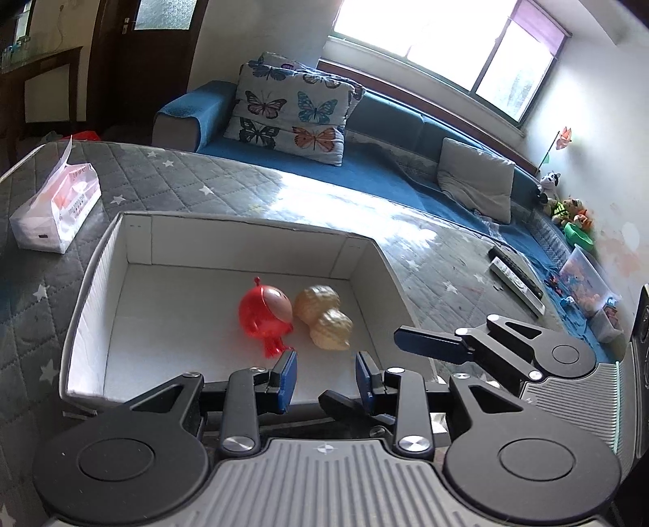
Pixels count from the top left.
Let me know the depth of the white box at column 243, row 231. Use a full sentence.
The estimated depth of the white box at column 243, row 231 from the camera is 0.289 m.

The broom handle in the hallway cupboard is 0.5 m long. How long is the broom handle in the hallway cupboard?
0.5 m

Of the surface at column 330, row 54 and the surface at column 347, row 228, which one is farther from the camera? Use a full sentence.
Given the surface at column 347, row 228 and the surface at column 330, row 54, the farther one from the lens is the surface at column 330, row 54.

What's the distance between the surface at column 428, row 65 and the surface at column 360, row 304? Use a full sentence.
Measured point to point, the surface at column 428, row 65 and the surface at column 360, row 304 are 2.614 m apart.

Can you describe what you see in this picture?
A black and grey gripper faces an open white box with a red toy and a beige, lumpy object in it, on a quilted grey cover with stars, with a blue sofa and a window behind.

From the surface at column 290, row 110, how far is the white box at column 243, row 231? Use a full sentence.
From the surface at column 290, row 110 to the white box at column 243, row 231 it is 1.300 m.

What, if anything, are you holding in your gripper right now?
I'm not holding anything; my gripper's jaws are open and empty.

